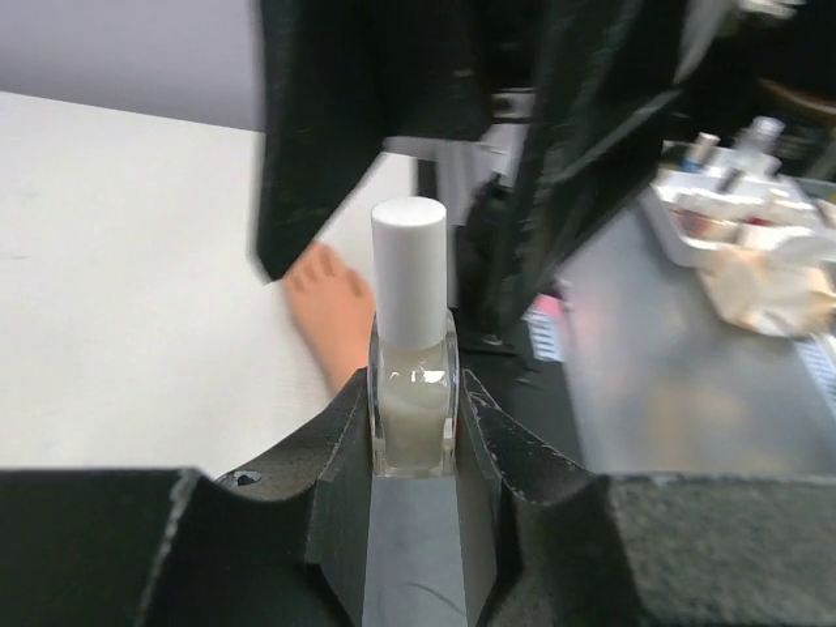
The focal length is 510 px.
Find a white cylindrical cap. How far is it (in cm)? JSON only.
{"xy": [408, 225], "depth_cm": 9.9}
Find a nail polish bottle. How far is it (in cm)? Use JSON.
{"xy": [413, 349], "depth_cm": 11.8}
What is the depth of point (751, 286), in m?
0.63
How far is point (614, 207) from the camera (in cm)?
13.9
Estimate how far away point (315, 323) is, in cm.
50.0
